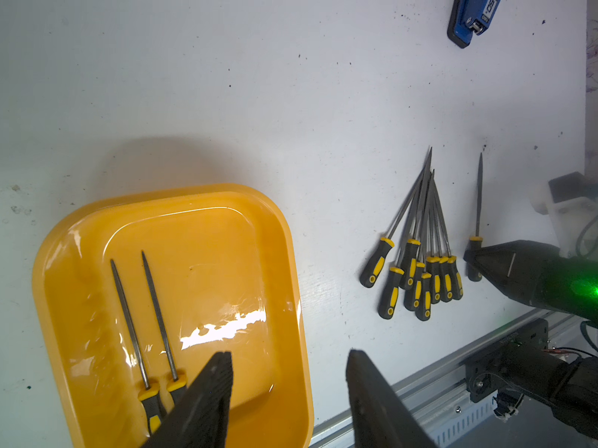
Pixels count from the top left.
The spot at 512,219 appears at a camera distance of 42 centimetres.
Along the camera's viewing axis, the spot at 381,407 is 7 centimetres out.
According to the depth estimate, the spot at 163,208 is 22 centimetres from the camera.
